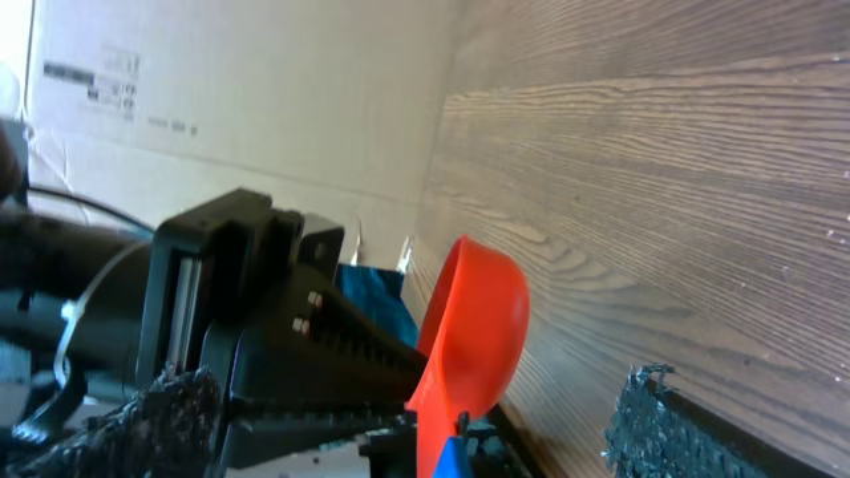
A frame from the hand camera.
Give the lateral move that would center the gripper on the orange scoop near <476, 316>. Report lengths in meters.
Right 0.016 meters.
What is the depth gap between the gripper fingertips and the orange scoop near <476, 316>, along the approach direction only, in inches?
Roughly 1.4 inches.
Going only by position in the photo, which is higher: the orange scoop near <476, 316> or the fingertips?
The orange scoop near <476, 316>.
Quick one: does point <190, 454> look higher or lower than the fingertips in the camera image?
Lower.
